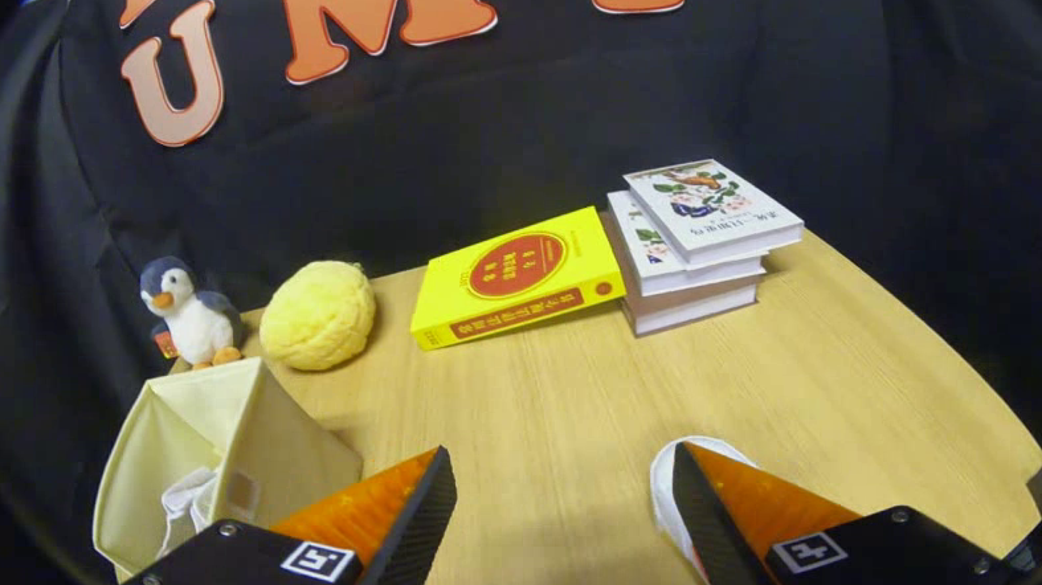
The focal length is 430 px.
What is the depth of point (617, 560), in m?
0.250
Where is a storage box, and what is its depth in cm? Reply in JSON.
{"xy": [217, 417], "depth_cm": 30.4}
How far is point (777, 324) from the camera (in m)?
0.429
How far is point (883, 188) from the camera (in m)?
0.713
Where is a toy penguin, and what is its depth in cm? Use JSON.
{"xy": [200, 315], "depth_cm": 51.2}
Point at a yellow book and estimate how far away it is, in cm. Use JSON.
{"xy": [540, 271], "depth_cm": 49.7}
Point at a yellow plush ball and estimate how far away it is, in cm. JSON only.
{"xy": [317, 322], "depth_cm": 45.6}
